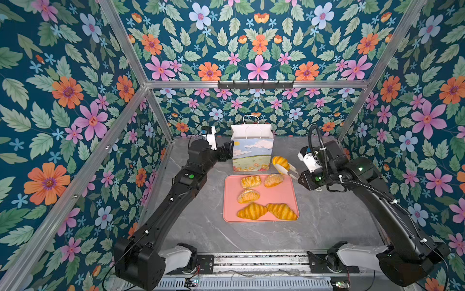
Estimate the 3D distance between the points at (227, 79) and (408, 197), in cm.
100.2
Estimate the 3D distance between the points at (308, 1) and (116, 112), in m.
0.91
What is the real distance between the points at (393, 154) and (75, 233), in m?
1.32
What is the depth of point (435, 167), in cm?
64.5
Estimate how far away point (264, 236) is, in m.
0.84
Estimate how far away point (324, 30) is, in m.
0.76
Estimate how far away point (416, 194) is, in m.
0.72
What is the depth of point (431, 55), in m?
0.65
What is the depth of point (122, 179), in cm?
82.3
